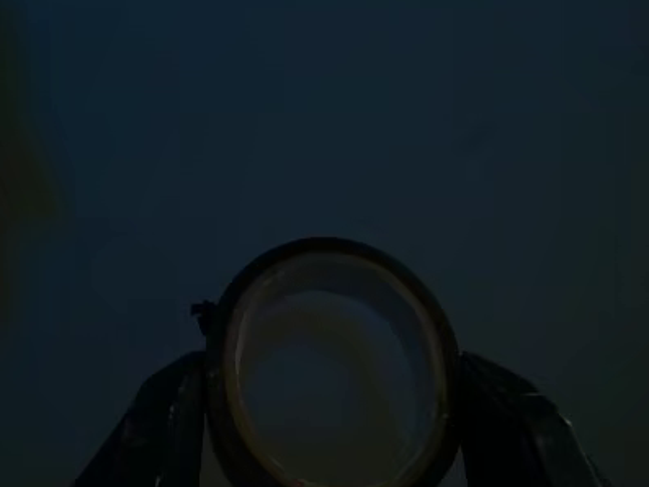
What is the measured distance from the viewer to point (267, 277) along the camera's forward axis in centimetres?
10.9

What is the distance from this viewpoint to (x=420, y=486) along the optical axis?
3.81 inches

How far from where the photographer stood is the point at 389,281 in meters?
0.112

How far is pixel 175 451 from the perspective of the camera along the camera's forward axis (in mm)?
82

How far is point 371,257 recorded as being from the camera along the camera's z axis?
113mm

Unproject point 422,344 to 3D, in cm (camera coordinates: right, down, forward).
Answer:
(1.6, 1.7, 10.9)

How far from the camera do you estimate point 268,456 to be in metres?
0.096

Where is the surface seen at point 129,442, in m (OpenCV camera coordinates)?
(-0.025, 0.025, 0.080)

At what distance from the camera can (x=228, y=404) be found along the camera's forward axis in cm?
9.7

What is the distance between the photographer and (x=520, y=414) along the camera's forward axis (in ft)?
0.279

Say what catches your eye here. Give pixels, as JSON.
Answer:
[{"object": "round ring", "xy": [331, 379]}]

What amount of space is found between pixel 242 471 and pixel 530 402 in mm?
43

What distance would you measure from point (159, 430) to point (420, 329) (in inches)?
1.87
